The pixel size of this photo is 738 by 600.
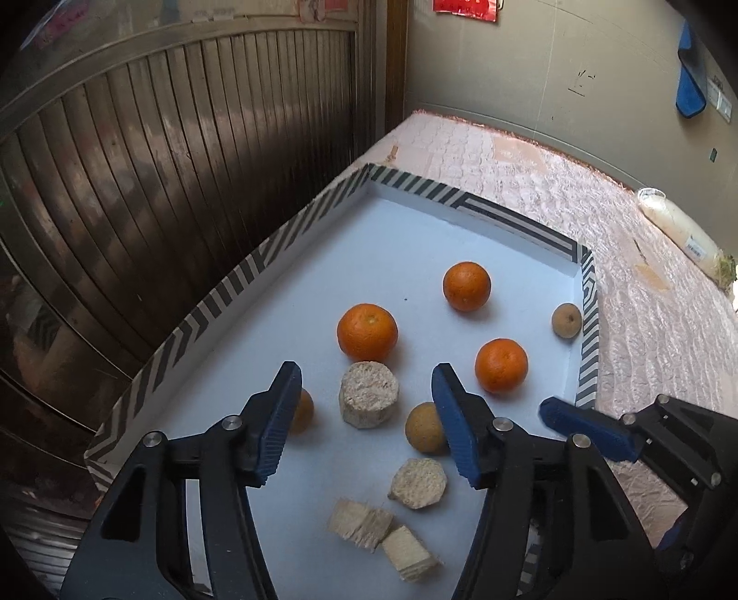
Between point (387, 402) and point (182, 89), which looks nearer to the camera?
point (387, 402)

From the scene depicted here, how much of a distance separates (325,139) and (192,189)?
309mm

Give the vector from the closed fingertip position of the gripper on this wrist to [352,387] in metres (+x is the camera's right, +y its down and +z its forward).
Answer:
(-0.006, 0.007, 0.003)

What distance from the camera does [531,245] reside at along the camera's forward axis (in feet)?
0.706

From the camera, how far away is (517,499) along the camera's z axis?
0.152ft

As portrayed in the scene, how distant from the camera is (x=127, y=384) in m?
0.200

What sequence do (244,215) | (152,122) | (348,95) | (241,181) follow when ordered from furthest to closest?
(348,95) → (244,215) → (241,181) → (152,122)

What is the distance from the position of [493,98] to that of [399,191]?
0.598 m

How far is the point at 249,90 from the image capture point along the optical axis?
0.248 metres

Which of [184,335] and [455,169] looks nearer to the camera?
[184,335]

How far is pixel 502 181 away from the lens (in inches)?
12.34

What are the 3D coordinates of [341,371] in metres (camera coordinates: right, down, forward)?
(-0.014, 0.040, 0.160)

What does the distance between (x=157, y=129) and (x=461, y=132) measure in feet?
1.567

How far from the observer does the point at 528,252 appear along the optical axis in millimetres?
221

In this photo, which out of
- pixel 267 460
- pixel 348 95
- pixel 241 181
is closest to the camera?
pixel 267 460

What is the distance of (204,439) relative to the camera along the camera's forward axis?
0.065 m

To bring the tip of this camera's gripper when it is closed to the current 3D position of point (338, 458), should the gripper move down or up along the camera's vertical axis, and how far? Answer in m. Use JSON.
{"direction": "down", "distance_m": 0.045}

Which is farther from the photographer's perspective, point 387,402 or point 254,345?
point 254,345

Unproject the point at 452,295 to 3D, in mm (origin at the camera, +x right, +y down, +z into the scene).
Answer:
(55, -4, 172)

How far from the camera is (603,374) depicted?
0.153 metres

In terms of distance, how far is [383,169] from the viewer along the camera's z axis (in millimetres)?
242

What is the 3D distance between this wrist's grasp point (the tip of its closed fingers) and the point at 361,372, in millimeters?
9

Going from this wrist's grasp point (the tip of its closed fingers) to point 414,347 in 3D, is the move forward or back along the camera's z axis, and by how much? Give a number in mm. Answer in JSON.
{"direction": "forward", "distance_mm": 39}

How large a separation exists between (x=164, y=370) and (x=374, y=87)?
0.701 m

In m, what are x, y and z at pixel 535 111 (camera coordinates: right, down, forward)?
(0.444, -0.495, 0.518)

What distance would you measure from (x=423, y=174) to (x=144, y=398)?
343 millimetres

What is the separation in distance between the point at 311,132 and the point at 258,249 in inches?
13.58
